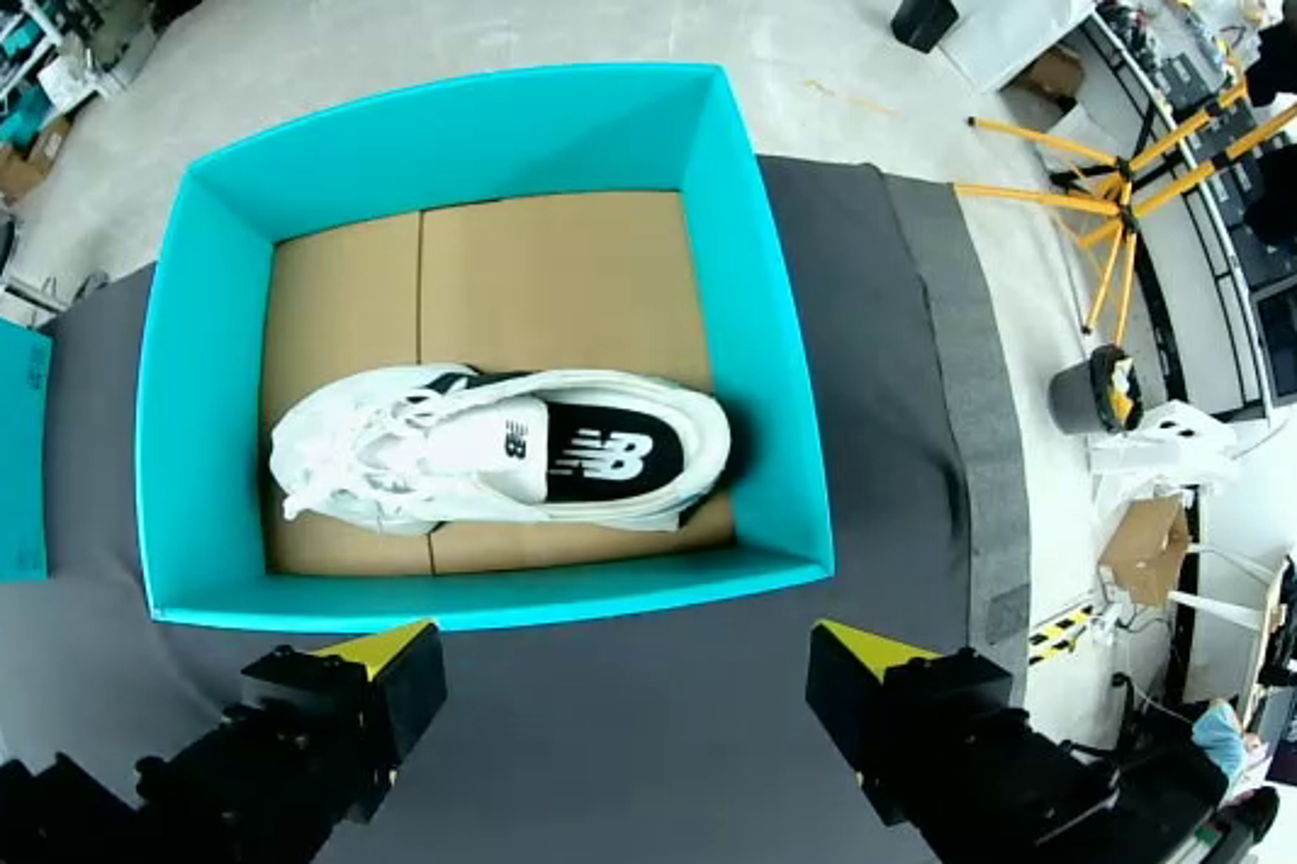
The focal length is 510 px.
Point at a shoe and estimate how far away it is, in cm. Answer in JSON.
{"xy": [392, 451], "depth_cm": 25.5}
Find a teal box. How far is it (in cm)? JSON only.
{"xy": [621, 125], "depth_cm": 29.4}
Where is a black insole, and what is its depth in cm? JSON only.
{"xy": [609, 453], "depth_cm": 30.2}
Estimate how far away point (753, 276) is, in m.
0.26
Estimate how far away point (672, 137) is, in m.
0.31
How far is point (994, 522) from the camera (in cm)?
37.8
